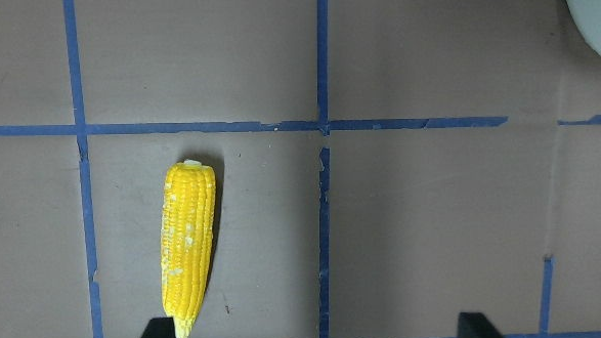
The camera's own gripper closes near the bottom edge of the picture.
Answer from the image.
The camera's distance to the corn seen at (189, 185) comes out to 43 centimeters.
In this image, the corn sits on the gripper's left.
